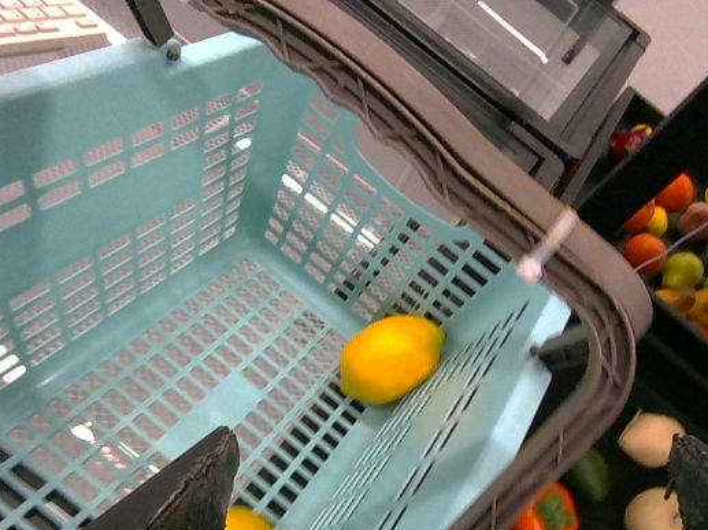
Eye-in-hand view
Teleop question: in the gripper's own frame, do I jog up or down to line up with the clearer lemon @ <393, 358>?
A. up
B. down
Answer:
B.
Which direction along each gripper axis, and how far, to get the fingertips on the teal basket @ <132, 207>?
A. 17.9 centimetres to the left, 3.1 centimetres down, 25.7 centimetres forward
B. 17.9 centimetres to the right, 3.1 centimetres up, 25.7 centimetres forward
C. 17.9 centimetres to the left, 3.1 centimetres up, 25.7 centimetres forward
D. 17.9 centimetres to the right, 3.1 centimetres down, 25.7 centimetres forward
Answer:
A.
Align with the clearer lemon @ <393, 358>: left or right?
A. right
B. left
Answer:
B.
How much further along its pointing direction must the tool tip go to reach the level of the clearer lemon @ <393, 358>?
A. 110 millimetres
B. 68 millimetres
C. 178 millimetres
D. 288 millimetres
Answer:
D.
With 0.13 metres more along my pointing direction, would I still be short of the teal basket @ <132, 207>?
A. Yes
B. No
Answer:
A.
